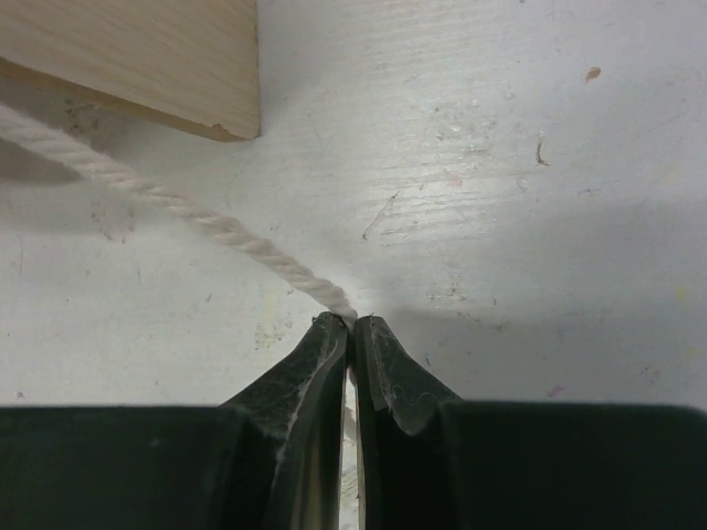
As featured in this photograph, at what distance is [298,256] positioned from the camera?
184 millimetres

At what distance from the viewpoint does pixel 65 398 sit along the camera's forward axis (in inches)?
8.90

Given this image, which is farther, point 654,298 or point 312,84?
point 312,84

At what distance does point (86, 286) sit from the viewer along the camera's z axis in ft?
0.71

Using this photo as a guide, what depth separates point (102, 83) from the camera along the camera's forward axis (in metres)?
0.11

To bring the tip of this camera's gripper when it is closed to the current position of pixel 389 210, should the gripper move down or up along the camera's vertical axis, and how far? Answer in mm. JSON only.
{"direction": "up", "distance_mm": 38}

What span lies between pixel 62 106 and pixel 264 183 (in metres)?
0.11

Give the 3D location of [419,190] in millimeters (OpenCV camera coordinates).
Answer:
(23, -26, 168)

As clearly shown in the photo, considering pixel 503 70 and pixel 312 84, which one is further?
pixel 312 84

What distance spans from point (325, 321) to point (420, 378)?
45 millimetres

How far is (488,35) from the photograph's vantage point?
0.16 m

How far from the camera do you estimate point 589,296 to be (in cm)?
15.4

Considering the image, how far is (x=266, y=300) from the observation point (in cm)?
19.0

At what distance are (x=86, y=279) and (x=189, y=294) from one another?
5.5 centimetres

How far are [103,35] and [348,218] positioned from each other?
94 mm

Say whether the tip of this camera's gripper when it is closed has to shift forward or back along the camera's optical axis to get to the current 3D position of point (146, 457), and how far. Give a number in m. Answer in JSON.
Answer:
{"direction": "back", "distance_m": 0.117}

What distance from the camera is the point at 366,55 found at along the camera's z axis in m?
0.17

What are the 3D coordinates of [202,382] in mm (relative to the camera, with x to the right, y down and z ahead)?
(-63, 49, 202)

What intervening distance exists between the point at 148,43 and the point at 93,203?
0.11m

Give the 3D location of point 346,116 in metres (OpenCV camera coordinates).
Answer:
(-0.003, -0.054, 0.174)

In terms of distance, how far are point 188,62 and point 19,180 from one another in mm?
137

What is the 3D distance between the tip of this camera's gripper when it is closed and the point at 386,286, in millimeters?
30

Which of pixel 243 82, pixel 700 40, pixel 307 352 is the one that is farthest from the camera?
pixel 243 82

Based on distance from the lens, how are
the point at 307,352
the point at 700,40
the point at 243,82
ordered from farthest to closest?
the point at 243,82
the point at 700,40
the point at 307,352

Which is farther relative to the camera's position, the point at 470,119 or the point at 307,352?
the point at 470,119

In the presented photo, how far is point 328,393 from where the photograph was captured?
0.10 m

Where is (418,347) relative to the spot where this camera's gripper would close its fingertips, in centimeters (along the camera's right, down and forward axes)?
(2.4, 1.2, 2.3)
